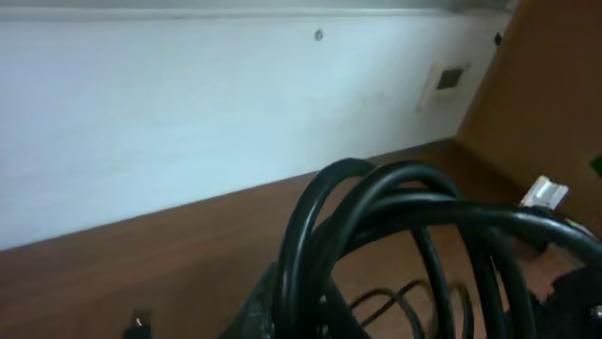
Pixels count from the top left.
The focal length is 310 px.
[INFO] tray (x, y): Can't see any tray
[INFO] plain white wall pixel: (188, 112)
